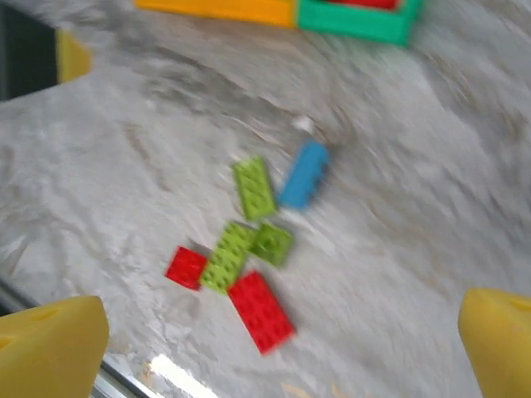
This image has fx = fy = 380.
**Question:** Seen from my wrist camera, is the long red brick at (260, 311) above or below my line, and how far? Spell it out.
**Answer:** seventeen centimetres down

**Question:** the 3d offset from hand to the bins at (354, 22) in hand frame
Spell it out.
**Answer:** eight centimetres right, then four centimetres up, then thirty-five centimetres forward

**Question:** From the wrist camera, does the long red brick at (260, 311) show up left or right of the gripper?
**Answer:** left

